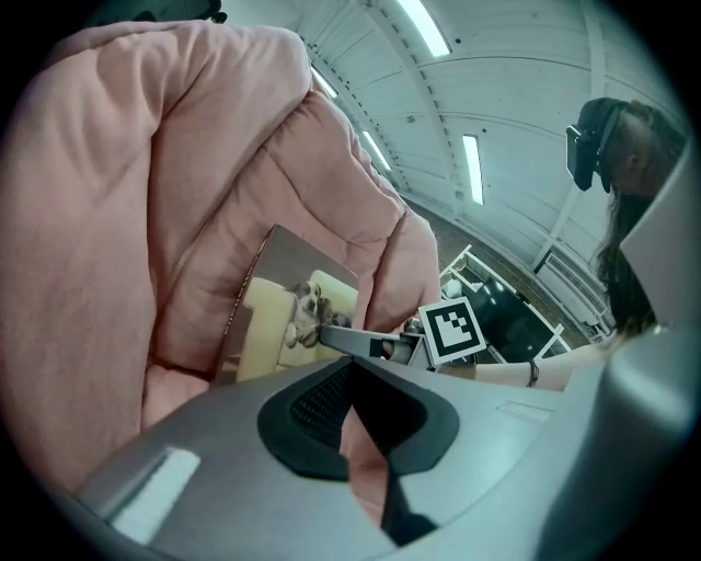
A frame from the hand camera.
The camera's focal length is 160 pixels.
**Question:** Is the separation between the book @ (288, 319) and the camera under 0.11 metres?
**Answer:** no

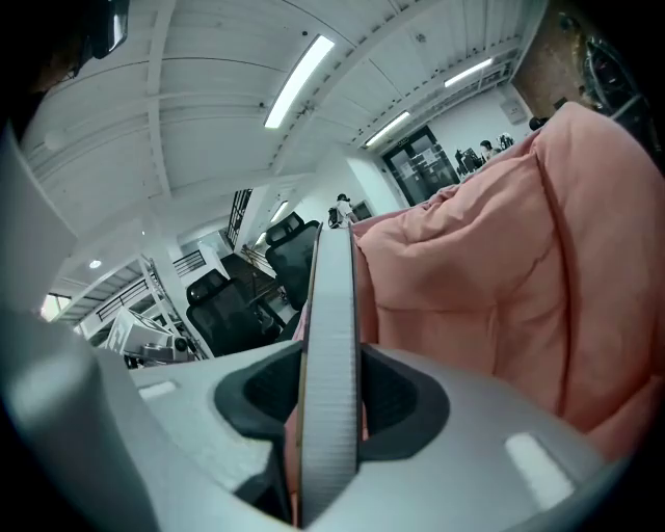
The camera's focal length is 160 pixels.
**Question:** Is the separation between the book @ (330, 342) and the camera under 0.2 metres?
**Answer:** yes

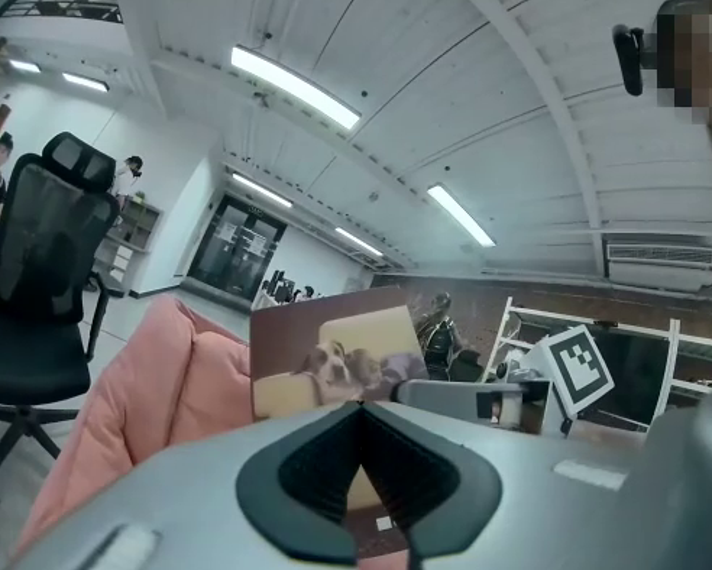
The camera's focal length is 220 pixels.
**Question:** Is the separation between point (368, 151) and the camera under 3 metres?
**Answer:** yes

